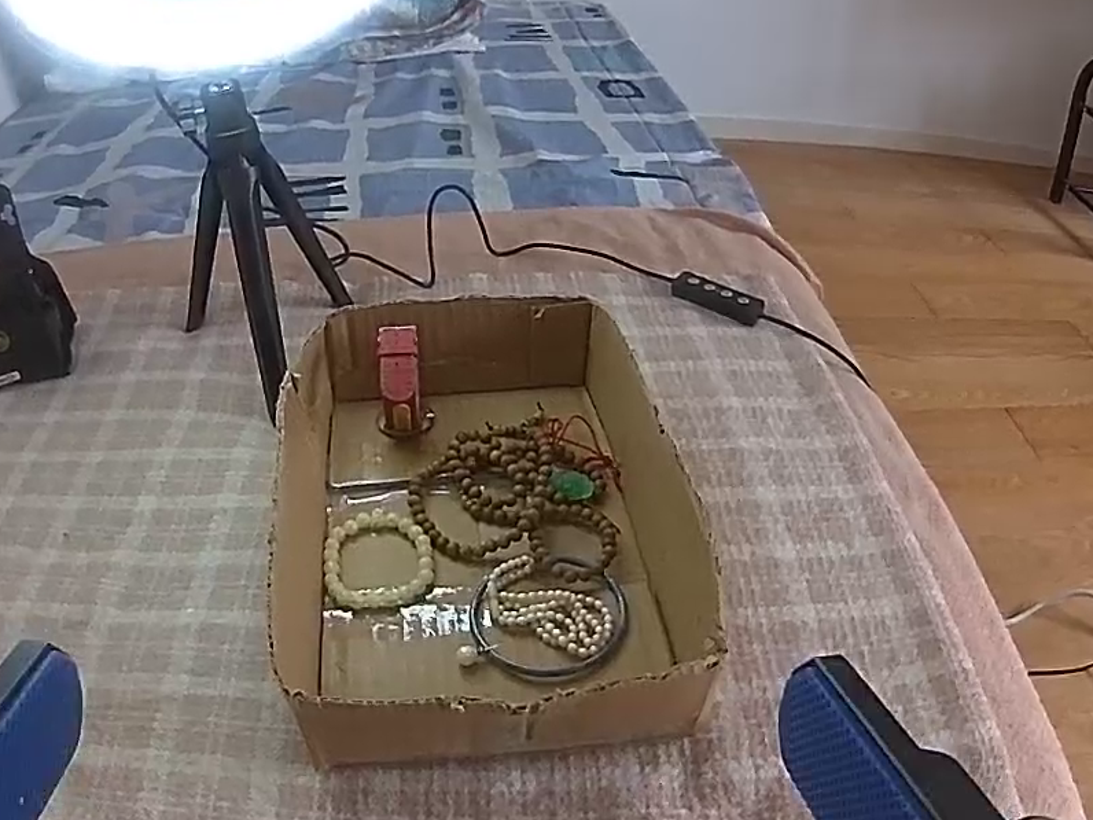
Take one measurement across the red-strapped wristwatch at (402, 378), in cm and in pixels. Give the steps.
Real size: about 6.0 cm
Opposite edges: (399, 326), (406, 437)
Size in the image = sqrt((406 - 399)^2 + (437 - 326)^2) = 111 px
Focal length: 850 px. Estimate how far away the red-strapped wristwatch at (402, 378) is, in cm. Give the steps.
Depth = focal length * real size / size in the image = 850 * 6.0 / 111 = 45.9 cm
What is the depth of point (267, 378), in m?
0.514
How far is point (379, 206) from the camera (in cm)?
77.2
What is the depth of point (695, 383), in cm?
50.8
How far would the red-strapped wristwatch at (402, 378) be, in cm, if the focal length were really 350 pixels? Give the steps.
Depth = focal length * real size / size in the image = 350 * 6.0 / 111 = 18.9 cm
